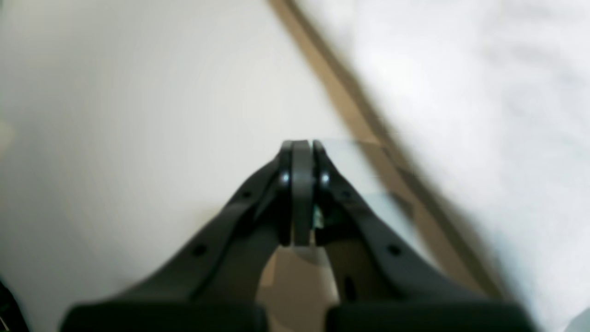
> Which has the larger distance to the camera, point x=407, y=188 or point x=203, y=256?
point x=407, y=188
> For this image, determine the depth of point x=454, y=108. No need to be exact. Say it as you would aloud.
eleven centimetres
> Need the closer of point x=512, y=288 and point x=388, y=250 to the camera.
point x=388, y=250
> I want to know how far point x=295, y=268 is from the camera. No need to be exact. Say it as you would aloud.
fifteen centimetres
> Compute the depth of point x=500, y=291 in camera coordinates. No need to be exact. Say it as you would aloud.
twelve centimetres
